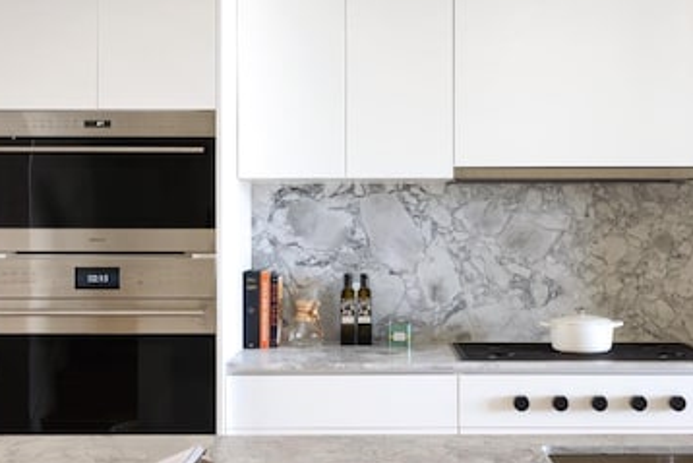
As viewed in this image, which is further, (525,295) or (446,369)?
(525,295)

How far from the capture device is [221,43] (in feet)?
10.1

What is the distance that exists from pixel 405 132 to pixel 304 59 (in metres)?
0.42

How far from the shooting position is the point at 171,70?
307 cm

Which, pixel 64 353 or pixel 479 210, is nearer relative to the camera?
pixel 64 353

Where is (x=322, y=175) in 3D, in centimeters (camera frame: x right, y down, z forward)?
(-8, -19, 331)

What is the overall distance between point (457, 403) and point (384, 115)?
982 mm

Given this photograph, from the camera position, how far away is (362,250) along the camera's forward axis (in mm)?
3699

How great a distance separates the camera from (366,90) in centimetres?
329

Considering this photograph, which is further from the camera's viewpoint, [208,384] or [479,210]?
[479,210]

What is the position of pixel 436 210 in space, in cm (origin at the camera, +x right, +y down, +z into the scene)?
(34, -8, 369)

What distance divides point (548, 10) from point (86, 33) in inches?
58.9

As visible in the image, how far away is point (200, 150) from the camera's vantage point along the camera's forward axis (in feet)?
10.0

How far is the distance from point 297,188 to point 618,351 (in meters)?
1.31

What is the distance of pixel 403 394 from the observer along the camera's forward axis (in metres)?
3.06

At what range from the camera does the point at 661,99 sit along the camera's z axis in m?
3.25

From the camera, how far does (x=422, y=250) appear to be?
368cm

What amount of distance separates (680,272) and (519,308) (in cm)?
62

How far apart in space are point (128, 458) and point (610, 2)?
7.43 feet

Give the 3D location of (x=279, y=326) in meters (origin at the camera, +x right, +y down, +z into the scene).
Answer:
(-0.24, 0.34, 3.58)

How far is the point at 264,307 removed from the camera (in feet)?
11.3
